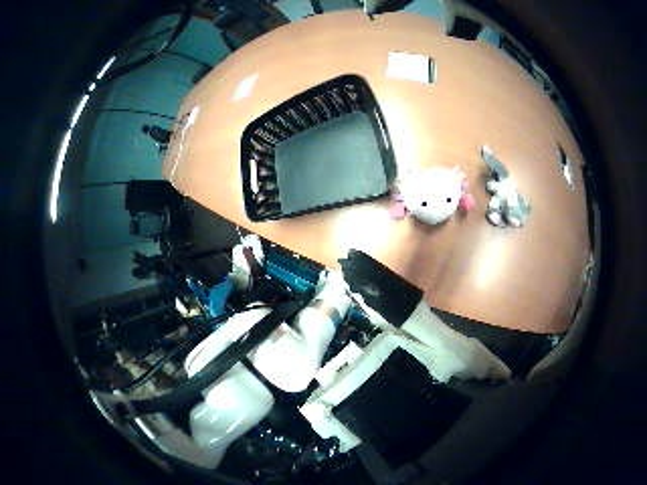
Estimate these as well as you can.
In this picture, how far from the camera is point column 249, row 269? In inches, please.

Roughly 47.0 in.

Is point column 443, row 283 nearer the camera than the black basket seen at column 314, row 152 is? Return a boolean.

True

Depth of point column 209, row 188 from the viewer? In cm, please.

68.5 cm or so.

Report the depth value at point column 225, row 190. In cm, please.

Around 61.8 cm.

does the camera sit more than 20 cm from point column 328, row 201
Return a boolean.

True

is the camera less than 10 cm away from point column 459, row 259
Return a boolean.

False

